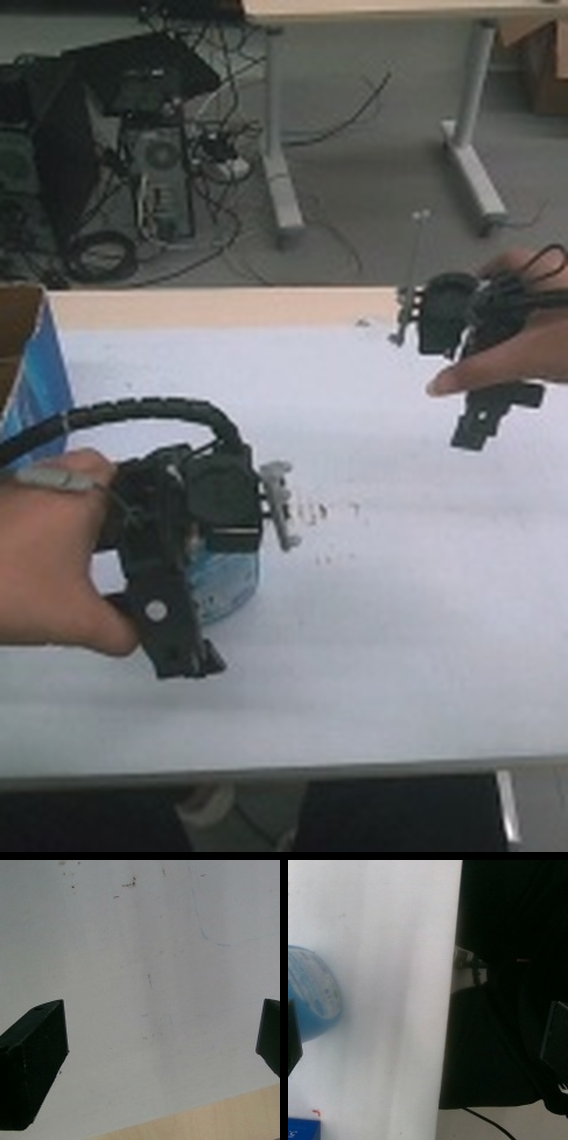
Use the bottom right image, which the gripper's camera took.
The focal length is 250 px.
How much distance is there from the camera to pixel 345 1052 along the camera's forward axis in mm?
283

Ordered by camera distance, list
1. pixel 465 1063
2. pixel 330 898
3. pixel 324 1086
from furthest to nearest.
pixel 465 1063 → pixel 324 1086 → pixel 330 898

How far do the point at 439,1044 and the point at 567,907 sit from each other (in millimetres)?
237

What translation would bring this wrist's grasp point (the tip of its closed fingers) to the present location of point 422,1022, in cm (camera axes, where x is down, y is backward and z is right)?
(2.4, -17.7, -0.2)

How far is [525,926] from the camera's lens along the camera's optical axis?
15.12 inches

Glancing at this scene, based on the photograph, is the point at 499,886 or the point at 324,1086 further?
the point at 499,886

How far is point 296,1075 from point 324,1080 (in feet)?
0.11

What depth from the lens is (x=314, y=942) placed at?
10.31 inches

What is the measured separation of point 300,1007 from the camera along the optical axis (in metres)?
0.16

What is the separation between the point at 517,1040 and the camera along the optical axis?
1.280 feet

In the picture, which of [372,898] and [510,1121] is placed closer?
[372,898]

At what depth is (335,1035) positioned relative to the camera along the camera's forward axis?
279 mm

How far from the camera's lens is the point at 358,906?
10.34 inches

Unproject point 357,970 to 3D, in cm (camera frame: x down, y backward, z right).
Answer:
(-3.3, -27.2, -7.8)

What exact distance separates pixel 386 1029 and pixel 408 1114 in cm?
10.8

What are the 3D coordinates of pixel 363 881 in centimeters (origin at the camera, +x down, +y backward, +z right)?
(-12.5, -26.0, -6.8)

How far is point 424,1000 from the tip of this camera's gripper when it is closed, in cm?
17.4

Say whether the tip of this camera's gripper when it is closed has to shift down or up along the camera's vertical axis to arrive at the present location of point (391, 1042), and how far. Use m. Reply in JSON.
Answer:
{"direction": "down", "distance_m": 0.047}

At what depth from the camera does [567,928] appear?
1.091ft

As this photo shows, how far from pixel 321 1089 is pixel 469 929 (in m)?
0.31

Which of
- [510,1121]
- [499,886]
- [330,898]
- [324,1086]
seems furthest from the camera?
[510,1121]

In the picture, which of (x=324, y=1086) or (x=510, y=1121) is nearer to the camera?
(x=324, y=1086)

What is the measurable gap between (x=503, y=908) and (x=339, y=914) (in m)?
0.24

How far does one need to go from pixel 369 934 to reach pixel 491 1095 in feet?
1.03

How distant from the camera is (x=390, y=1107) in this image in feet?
0.98

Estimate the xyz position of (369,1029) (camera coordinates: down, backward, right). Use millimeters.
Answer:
(34, -283, -67)

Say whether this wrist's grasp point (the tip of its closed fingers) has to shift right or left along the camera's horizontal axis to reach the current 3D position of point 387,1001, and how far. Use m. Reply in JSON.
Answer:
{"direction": "left", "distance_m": 0.041}
